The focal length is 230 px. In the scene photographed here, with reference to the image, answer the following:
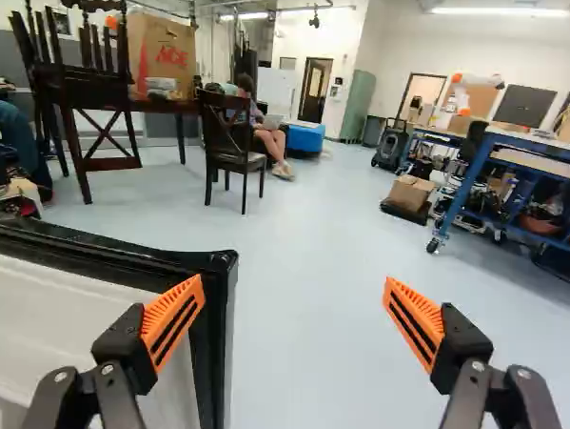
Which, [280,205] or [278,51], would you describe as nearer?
[280,205]

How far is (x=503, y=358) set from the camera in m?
1.005

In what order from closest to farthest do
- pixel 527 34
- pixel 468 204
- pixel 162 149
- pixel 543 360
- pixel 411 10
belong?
pixel 543 360 → pixel 468 204 → pixel 162 149 → pixel 527 34 → pixel 411 10

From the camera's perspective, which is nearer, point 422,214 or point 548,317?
point 548,317

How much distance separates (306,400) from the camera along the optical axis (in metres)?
0.776

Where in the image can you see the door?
[68, 320]

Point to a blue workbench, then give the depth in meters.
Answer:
[517, 144], 1.378 meters

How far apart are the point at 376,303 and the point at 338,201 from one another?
5.018 ft

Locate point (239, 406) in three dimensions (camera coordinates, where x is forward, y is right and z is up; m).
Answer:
(0.742, -0.158, -0.661)

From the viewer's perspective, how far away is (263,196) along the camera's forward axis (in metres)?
2.432

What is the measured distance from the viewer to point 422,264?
168.2cm

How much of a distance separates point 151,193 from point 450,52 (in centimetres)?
736.5

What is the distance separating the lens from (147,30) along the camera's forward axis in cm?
194.5

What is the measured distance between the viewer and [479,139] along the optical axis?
3.138 metres

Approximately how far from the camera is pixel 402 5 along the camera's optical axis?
5896mm

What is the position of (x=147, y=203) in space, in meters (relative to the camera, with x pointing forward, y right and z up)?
(1.950, -1.134, 0.084)

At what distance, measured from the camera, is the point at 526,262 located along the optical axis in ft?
6.310

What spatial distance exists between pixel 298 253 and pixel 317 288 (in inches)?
13.62

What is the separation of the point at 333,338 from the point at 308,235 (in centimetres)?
91.0
